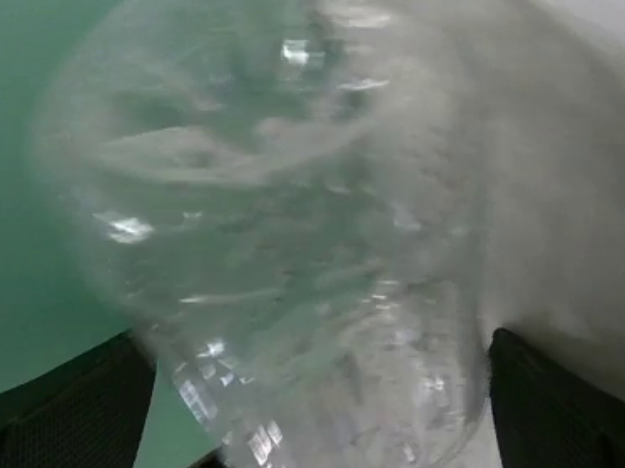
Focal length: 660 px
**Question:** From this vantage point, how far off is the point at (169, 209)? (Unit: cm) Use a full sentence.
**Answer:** From where the picture was taken, the point at (169, 209) is about 11.3 centimeters away.

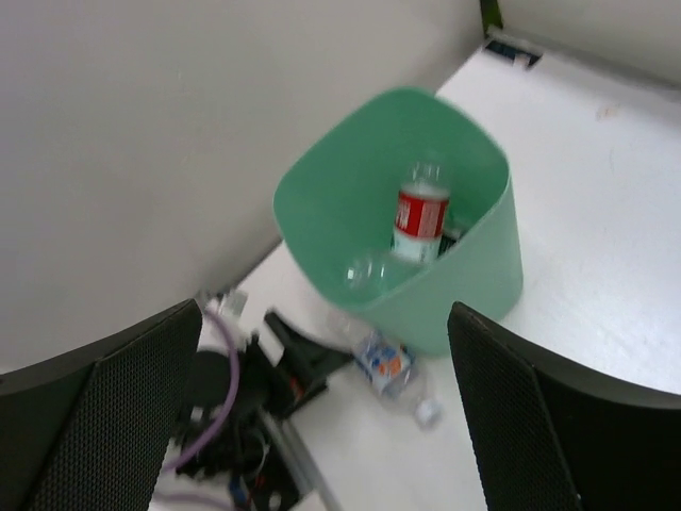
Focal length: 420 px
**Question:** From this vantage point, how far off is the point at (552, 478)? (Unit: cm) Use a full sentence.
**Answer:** From where the picture was taken, the point at (552, 478) is about 7.6 centimeters away.

